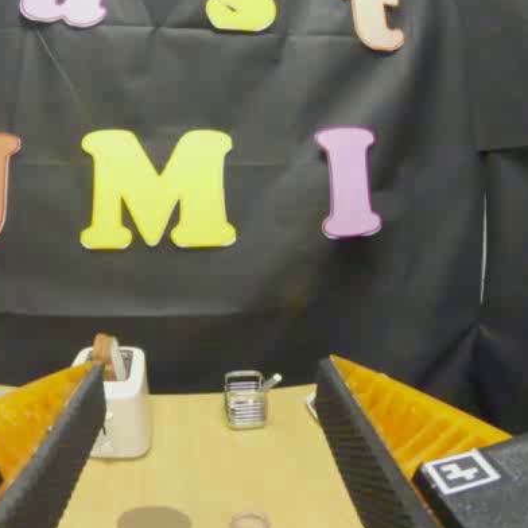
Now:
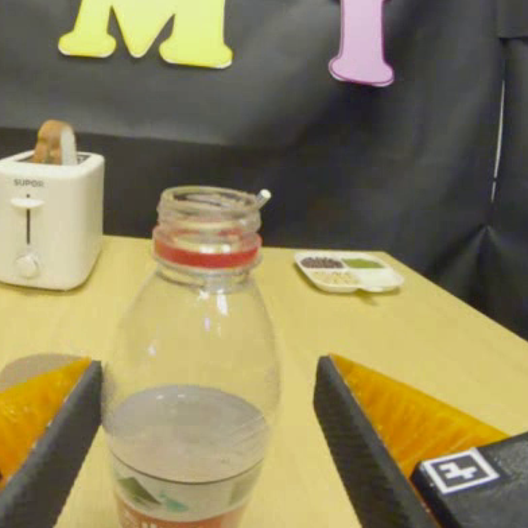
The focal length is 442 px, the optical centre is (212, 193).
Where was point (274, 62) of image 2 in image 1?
[273, 232]
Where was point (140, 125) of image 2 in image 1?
[165, 306]
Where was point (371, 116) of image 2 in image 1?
[362, 254]
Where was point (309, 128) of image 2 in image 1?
[309, 285]
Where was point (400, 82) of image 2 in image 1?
[387, 226]
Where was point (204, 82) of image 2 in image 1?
[214, 260]
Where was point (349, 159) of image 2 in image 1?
[349, 301]
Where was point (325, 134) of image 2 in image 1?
[323, 282]
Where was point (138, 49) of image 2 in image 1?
[152, 238]
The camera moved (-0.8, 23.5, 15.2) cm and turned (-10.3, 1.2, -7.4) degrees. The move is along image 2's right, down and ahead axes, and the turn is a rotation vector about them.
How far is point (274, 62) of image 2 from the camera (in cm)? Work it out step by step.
Same point in image 1: (273, 232)
Lens distortion: too large to triangulate
Depth: about 83.9 cm
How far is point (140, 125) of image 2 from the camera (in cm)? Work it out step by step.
Same point in image 1: (165, 306)
Lens distortion: too large to triangulate
Depth: about 82.0 cm
